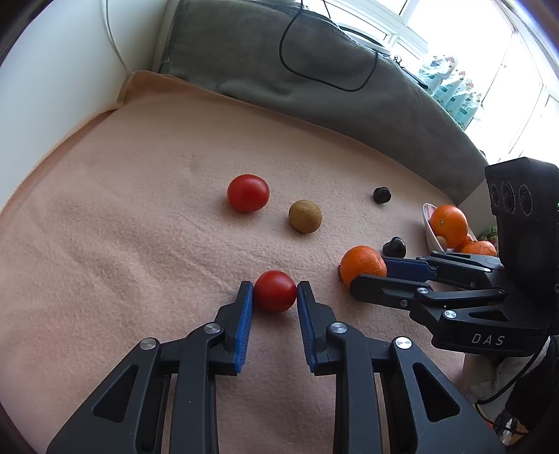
Q1. Check which of pixel <210, 325> and pixel <382, 251> is farther from the camera.
A) pixel <382, 251> B) pixel <210, 325>
A1. A

Q2. Check which of pixel <169, 66> and pixel <360, 136> is farther from the camera.
A) pixel <360, 136> B) pixel <169, 66>
A2. A

Q3. Check which of pixel <275, 277> and pixel <169, 121> is farther from the camera.
A) pixel <275, 277> B) pixel <169, 121>
A3. B

Q4. How far away does pixel <198, 252> sit from the point where this was shot?
A) 130 mm B) 83 mm
A4. A

Q5. Straight-line distance, pixel <382, 251> to pixel <169, 121>?
A) 132 mm B) 289 mm
A5. B

Q6. What's the length of the vector from pixel <198, 252> to pixel <275, 277>?
A) 33 mm B) 51 mm
A6. B

Q7. Could you work out the distance between pixel <360, 136> and pixel <210, 325>?
A) 389 mm B) 261 mm C) 579 mm
A7. A

